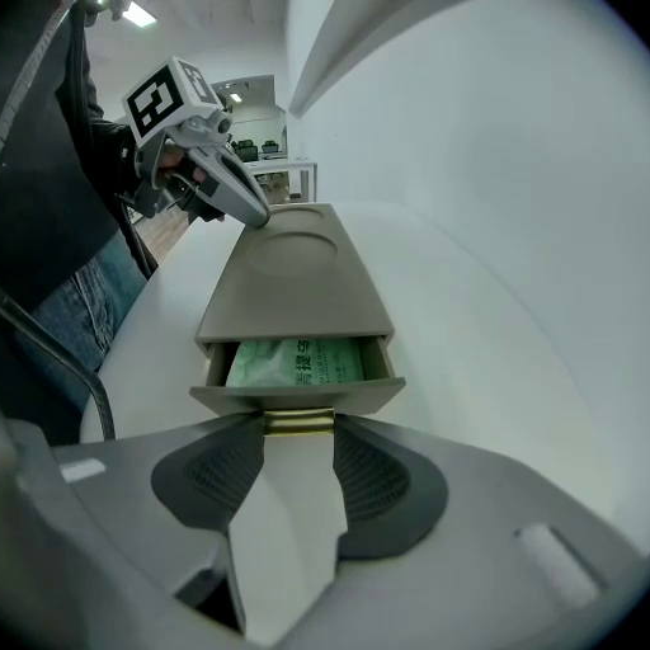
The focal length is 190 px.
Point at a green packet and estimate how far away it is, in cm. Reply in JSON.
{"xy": [297, 362], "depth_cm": 11.6}
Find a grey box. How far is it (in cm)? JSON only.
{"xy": [295, 278], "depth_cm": 14.2}
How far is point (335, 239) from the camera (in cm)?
18.3
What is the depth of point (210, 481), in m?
0.056
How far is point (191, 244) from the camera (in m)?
0.341
